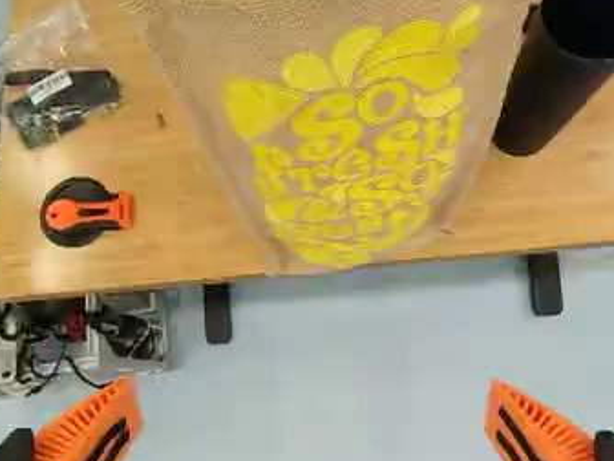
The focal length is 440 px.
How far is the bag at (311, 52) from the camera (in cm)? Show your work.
Real size ≈ 22.1 cm
Edge pixels: (140, 32), (507, 76)
Apparent size = √((507 - 140)² + (76 - 32)²) = 370 px
Depth = focal length × real size / apparent size = 440 × 22.1 / 370 = 26.3 cm
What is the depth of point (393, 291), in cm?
118.9
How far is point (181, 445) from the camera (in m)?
1.151
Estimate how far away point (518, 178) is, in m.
0.503
